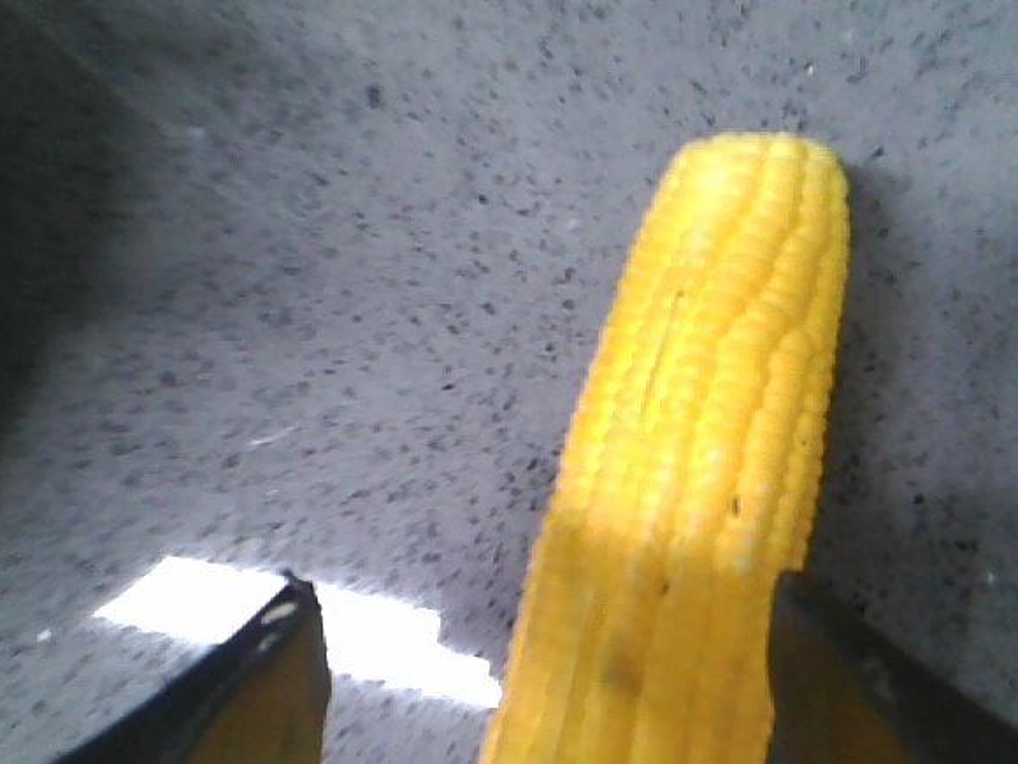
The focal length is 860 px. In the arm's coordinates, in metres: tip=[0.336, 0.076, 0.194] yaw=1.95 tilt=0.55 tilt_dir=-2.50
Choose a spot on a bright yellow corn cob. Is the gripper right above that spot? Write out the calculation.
Bright yellow corn cob: pixel (629, 733)
Going straight down, the gripper lands at: (579, 614)
Offset right in the image ≈ 0.008 m
Offset up in the image ≈ -0.019 m
Image right, in the arm's axes = (cos(yaw), sin(yaw)) = (cos(1.95), sin(1.95)) = (-0.370, 0.929)
Image up, in the arm's axes = (-sin(yaw), cos(yaw)) = (-0.929, -0.370)
Move = offset right · image right + offset up · image up = 0.008 · (-0.370, 0.929) + (-0.019) · (-0.929, -0.370) = (0.015, 0.014) m
Goal = tip + move = (0.336, 0.076) + (0.015, 0.014) = (0.351, 0.090) m
Distance to move = √(0.015² + 0.014²) = 0.021 m
Lined up (within 0.02 m)? 0.021 ≥ 0.02, so no
